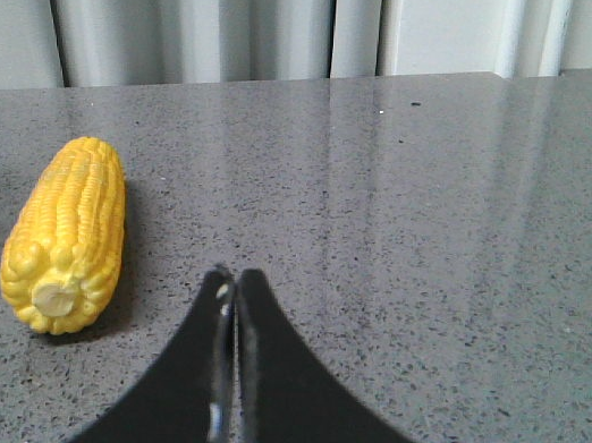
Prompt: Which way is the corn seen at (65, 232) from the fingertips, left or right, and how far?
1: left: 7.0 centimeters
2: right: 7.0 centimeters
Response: 1

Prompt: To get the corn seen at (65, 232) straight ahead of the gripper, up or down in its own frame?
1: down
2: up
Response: 1

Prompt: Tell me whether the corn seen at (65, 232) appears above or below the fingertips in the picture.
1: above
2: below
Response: 1

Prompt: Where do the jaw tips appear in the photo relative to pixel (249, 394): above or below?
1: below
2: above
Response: 2

